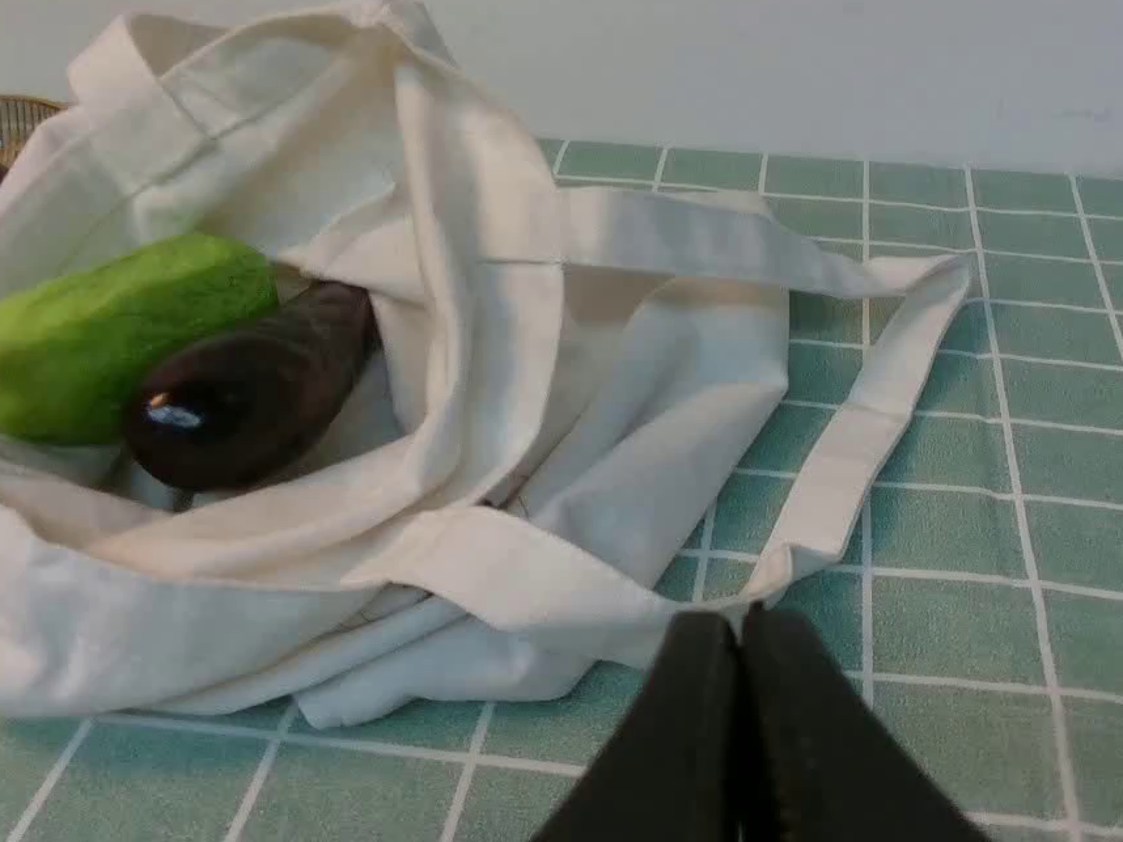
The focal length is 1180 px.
Prompt: The gourd sits toward which compass direction, west or east, if this photo was taken with the camera level and looking south?
Response: east

Prompt: Which way should the camera turn, right or left, for the eggplant to still be visible after whatever is at the centre of the current view has left the frame?
Response: left

Prompt: To get the eggplant more centred, should the arm rotate the camera a bit left?
Response: yes

